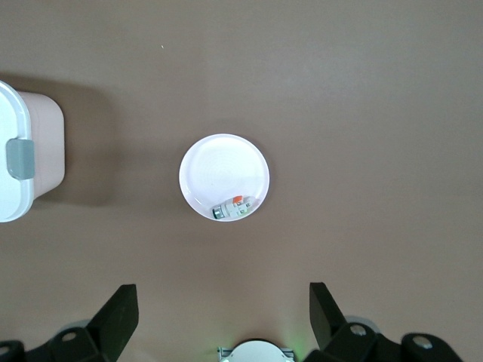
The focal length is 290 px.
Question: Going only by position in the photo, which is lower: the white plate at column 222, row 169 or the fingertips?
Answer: the fingertips

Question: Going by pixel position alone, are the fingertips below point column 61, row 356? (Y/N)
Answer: N

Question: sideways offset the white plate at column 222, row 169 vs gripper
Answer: left: 2.8 cm

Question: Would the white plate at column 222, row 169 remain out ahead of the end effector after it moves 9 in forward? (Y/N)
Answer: Y

